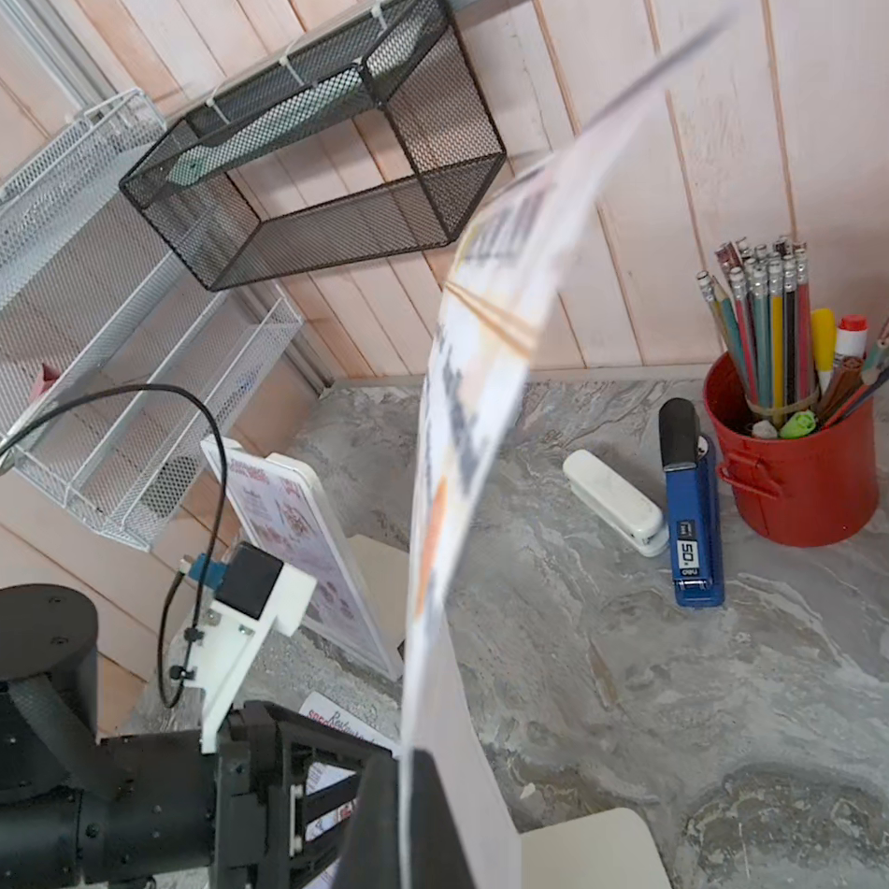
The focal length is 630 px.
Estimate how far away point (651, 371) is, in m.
0.641
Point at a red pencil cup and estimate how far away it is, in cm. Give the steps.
Location: (805, 485)
Edge pixels: (717, 437), (877, 491)
Apparent size = sqrt((877 - 717)**2 + (491 - 437)**2) = 169 px
Real size ~ 11.8 cm
Depth = focal length * real size / apparent size = 630 * 11.8 / 169 = 44.0 cm
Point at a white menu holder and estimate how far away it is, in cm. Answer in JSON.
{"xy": [281, 505], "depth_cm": 51.8}
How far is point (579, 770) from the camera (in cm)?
44.5
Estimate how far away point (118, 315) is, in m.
0.651
